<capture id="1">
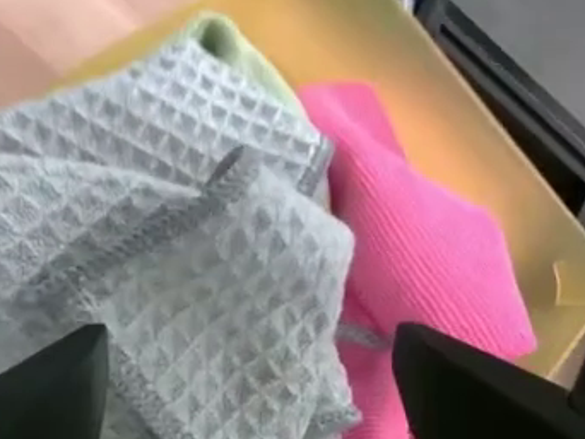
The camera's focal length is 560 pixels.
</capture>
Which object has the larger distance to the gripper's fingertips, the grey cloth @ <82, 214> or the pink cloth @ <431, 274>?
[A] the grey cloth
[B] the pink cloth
B
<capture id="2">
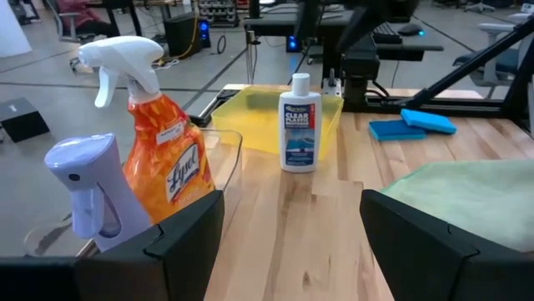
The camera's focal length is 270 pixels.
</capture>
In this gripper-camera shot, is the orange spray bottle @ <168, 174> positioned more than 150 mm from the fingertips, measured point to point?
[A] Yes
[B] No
A
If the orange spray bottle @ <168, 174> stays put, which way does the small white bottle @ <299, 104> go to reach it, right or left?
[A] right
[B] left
B
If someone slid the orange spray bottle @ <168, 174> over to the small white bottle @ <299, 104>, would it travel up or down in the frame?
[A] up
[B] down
A
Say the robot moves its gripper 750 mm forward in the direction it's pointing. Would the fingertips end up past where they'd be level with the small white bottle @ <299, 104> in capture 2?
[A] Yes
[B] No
A
